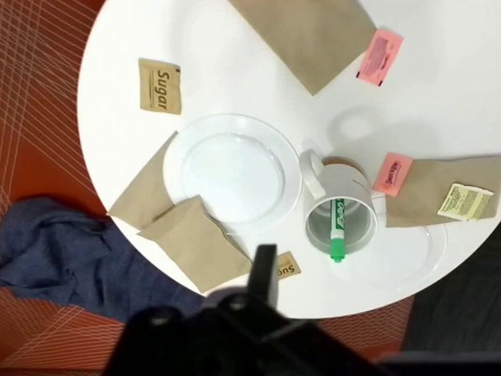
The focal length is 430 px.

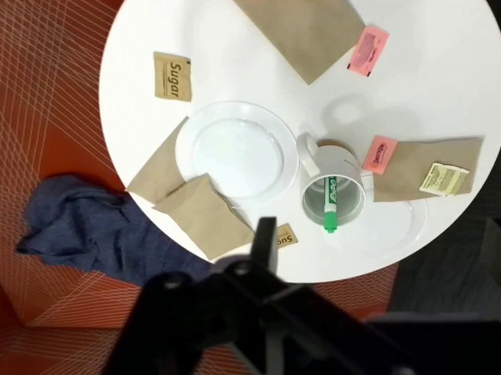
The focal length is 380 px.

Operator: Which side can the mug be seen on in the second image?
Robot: right
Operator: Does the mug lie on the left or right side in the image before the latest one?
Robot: right
